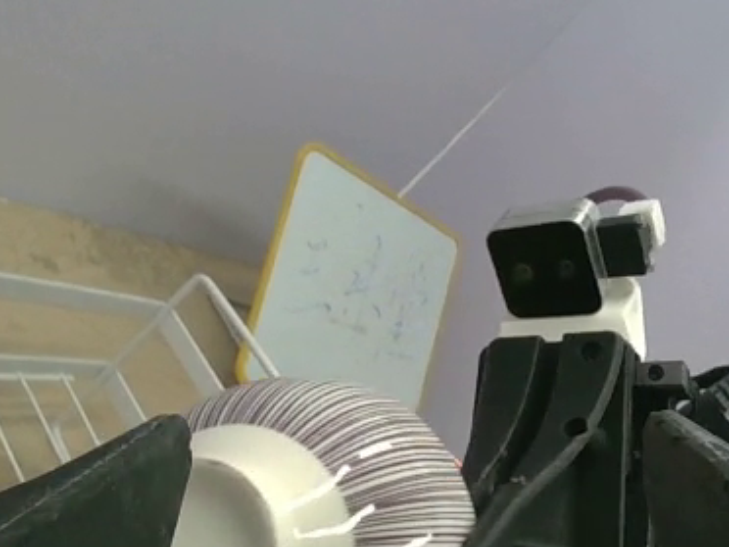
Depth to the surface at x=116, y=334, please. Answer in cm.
59.9 cm
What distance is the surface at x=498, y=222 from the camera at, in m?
0.303 m
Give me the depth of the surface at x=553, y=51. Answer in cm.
92.0 cm
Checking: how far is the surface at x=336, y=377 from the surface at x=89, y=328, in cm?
23.1 cm
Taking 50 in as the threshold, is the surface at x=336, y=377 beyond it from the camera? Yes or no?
no
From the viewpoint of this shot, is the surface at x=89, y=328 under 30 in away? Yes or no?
yes
